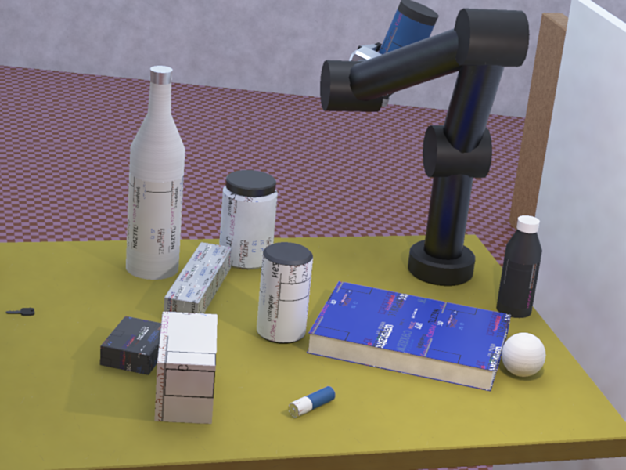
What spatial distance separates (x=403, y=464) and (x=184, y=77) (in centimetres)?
374.3

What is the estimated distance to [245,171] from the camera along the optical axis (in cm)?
203.2

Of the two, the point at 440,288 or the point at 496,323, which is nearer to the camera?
the point at 496,323

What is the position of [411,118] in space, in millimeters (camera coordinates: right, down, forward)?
(362, -429, 5098)

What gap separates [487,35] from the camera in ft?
5.960

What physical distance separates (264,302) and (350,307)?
0.431 ft

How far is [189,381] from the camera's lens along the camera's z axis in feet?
5.289

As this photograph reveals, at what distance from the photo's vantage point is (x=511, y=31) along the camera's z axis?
182.3 centimetres

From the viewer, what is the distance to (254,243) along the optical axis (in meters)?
2.008

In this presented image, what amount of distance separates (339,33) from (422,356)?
3.472 meters

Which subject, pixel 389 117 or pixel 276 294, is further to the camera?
pixel 389 117

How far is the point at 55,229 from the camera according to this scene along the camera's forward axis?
3.934 metres

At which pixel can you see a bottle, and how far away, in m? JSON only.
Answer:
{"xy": [156, 186], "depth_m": 1.914}

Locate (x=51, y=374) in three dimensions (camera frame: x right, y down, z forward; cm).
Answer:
(-32.4, 17.3, 170.8)

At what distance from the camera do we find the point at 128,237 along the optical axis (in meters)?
1.968

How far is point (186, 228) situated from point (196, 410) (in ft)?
7.932

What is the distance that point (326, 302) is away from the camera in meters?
1.887

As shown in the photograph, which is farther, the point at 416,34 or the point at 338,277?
the point at 416,34
